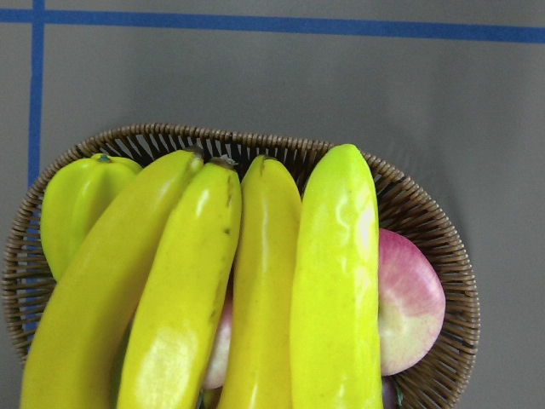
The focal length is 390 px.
Operator: Tell me how far into the scene pixel column 30, row 269 sits, measured from the camera.
Robot: approx. 28.0 cm
Operator: Which object lies further away from the lens, pixel column 100, row 290 or pixel column 448, row 332?
Robot: pixel column 448, row 332
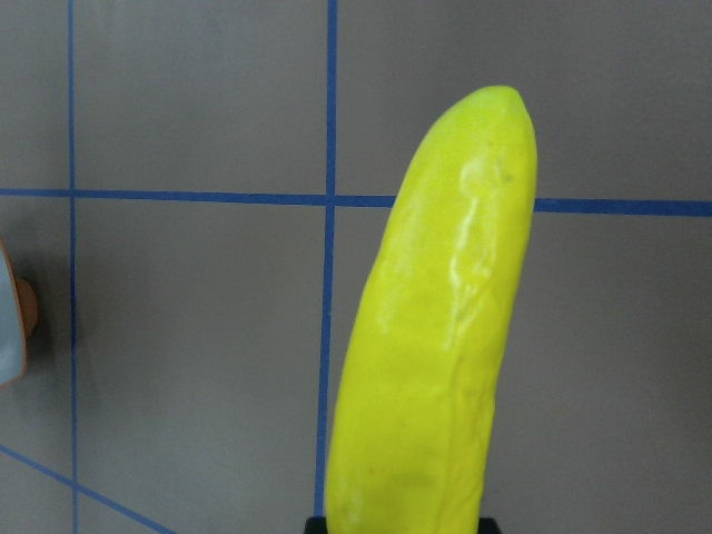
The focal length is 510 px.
Operator: Tell me how far into the scene pixel column 254, row 106 sits, measured from the camera.
Robot: approx. 51.1 cm
Operator: Which object lies further away from the lens, pixel column 62, row 151 or pixel column 614, row 462?
Robot: pixel column 62, row 151
